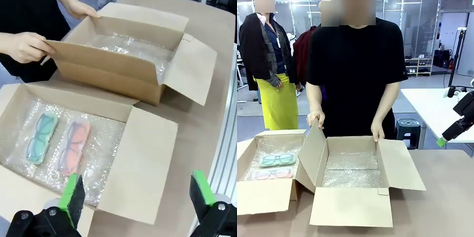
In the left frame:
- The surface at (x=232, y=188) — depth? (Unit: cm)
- Its depth is about 54.9cm.
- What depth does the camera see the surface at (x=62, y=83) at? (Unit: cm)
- Approximately 63.3cm.
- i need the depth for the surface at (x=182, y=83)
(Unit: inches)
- It's about 18.9in away.
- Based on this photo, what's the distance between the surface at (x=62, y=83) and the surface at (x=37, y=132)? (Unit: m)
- It's about 0.197m.
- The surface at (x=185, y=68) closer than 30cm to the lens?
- no
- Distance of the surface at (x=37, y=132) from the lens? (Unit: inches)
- I'd estimate 20.7in.
